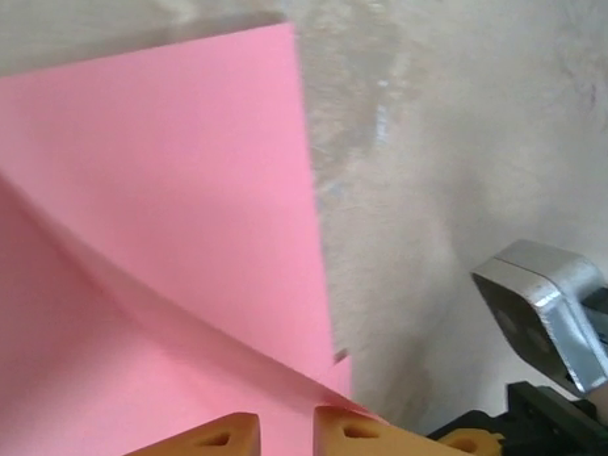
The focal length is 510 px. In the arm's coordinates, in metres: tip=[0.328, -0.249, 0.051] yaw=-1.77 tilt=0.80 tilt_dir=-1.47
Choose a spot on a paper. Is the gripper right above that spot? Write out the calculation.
Paper: at (101, 287)
Going straight down, the gripper lands at: (176, 365)
Error right in the image ≈ -0.017 m
Error up in the image ≈ 0.023 m
Image right, in the arm's axes = (cos(yaw), sin(yaw)) = (cos(-1.77), sin(-1.77)) = (-0.198, -0.980)
Image up, in the arm's axes = (-sin(yaw), cos(yaw)) = (0.980, -0.198)
Move = error right · image right + error up · image up = -0.017 · (-0.198, -0.980) + 0.023 · (0.980, -0.198) = (0.026, 0.012) m
Target = tip + move = (0.328, -0.249) + (0.026, 0.012) = (0.354, -0.237) m
Length of the move = √(0.026² + 0.012²) = 0.029 m
Lined up (within 0.02 m)? 0.029 ≥ 0.02, so no
